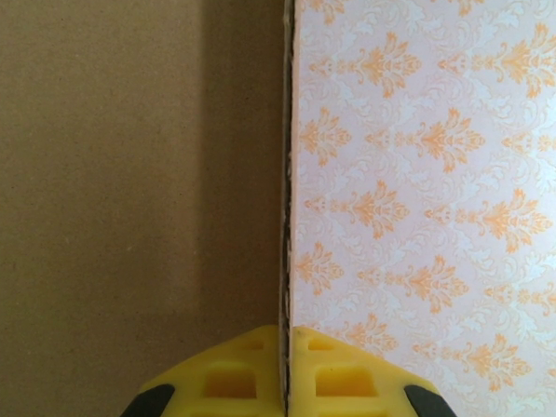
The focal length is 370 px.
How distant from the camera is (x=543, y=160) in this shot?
0.317 metres

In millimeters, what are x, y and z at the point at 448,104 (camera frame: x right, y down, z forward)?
(161, -98, 336)

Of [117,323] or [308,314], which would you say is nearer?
[117,323]

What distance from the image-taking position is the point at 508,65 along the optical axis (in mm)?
316

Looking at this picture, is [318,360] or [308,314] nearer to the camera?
[318,360]

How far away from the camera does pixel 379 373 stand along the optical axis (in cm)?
6.8

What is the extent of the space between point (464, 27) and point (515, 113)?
0.091 meters

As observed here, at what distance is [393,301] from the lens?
380 mm

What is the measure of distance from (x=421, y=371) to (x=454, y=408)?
1.94 inches

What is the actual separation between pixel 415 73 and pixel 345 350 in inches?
13.01

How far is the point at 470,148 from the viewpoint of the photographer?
1.099 feet

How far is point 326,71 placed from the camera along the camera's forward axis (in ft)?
1.211

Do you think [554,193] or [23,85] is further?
[554,193]

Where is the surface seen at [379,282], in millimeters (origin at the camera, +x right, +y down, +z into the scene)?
(107, 78, 382)

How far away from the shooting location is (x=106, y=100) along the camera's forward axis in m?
0.113

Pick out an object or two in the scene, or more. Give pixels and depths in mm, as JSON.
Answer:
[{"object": "upright cardboard panel", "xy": [126, 174], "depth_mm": 116}]

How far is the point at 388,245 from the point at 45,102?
1.075 ft

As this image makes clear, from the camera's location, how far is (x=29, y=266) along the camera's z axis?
0.122m
